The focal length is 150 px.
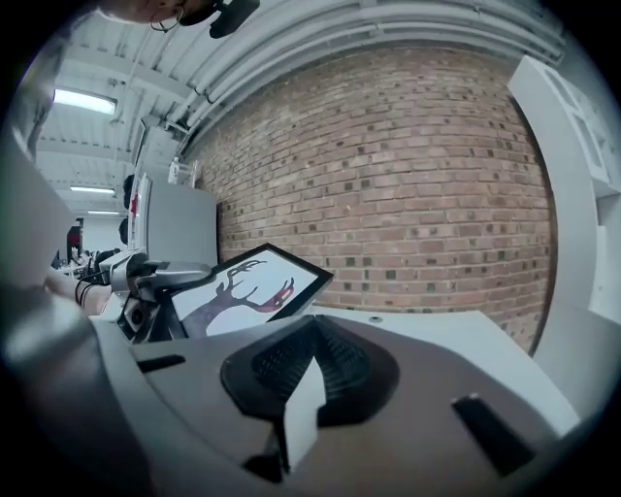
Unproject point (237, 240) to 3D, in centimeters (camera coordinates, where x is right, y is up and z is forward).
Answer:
(-56.4, 2.9, 99.3)

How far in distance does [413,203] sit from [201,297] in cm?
71.8

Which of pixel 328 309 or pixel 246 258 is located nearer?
pixel 246 258

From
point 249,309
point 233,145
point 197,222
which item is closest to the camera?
point 249,309

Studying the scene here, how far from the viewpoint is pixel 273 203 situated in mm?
841

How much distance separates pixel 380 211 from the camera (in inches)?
23.33

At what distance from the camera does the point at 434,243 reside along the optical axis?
19.75 inches

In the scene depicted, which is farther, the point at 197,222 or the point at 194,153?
the point at 194,153

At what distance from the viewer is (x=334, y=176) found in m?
0.68

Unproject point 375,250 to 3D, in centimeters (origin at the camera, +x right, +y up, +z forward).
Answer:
(26.8, -2.9, 60.8)

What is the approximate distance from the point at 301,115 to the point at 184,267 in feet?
3.39

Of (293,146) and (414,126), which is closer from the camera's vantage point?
(414,126)

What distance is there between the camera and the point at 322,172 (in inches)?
27.57

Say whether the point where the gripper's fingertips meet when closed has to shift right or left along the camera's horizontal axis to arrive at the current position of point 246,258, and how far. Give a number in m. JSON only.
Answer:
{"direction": "left", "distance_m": 0.107}

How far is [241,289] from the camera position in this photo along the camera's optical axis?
0.18m

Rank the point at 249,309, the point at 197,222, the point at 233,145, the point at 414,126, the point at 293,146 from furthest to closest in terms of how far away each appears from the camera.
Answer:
the point at 233,145
the point at 197,222
the point at 293,146
the point at 414,126
the point at 249,309

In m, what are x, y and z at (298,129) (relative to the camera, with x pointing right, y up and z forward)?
(-0.098, 0.701, 0.755)

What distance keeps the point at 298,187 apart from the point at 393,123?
1.935 feet

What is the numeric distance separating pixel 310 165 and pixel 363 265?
1.909 feet

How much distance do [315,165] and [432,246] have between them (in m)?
0.67

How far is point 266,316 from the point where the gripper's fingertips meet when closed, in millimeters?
70

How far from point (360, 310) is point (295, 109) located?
126.5 centimetres

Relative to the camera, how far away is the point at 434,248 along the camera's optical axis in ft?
1.65

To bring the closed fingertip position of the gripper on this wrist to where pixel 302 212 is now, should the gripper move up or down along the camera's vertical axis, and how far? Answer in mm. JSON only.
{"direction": "up", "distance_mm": 223}

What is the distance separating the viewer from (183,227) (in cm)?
77.0

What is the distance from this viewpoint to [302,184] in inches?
29.64

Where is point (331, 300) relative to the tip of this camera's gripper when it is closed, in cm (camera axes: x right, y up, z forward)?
(9.2, -22.8, 59.3)
